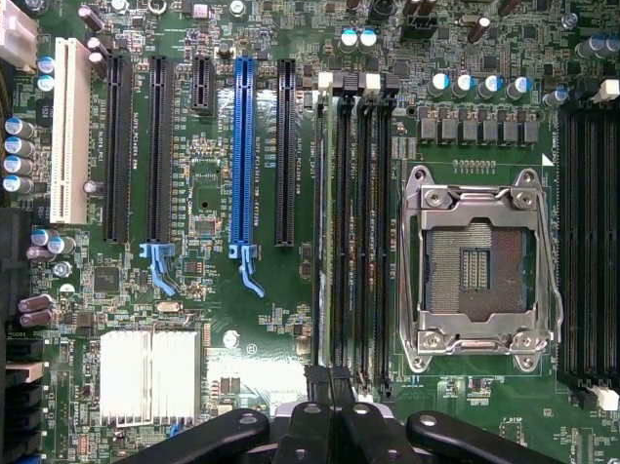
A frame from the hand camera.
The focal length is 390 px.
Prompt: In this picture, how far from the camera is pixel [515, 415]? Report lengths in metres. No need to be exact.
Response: 0.19 m.

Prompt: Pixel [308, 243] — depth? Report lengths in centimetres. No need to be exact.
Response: 19 cm.

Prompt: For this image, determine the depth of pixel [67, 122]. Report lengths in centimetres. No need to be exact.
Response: 18 cm.

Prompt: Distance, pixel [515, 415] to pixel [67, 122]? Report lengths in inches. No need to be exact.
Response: 10 in.

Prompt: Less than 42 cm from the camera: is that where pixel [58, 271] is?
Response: Yes.

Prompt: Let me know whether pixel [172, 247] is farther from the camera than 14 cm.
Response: Yes.

